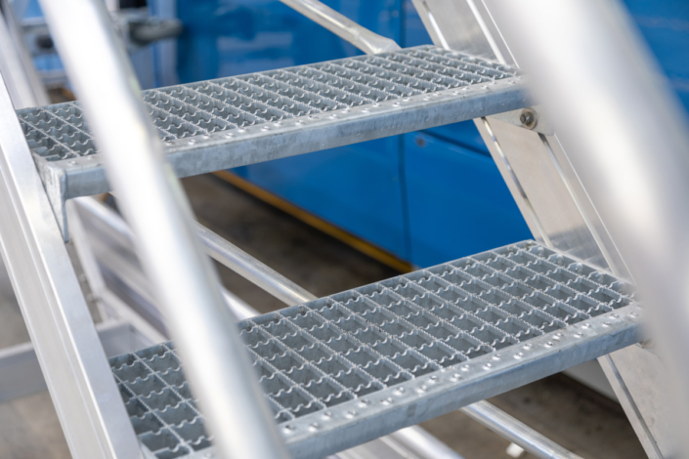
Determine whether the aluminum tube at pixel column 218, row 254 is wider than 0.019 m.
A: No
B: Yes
B
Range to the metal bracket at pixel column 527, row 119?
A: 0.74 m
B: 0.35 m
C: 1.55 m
C
